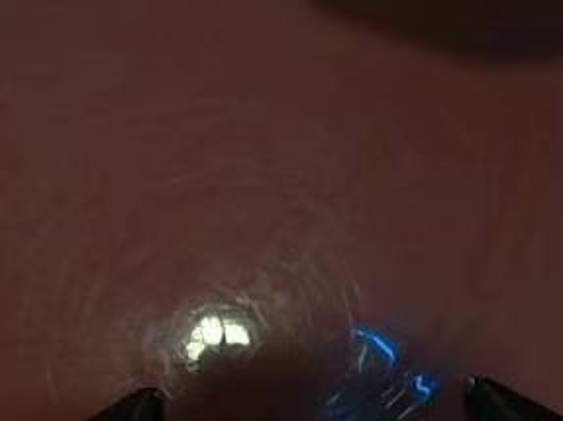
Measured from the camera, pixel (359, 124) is 122 millimeters away.
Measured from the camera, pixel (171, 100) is 120 millimeters away.
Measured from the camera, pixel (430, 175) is 120 millimeters away.
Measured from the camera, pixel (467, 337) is 117 millimeters away.
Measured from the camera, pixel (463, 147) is 119 millimeters away.
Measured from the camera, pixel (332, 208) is 121 millimeters away.
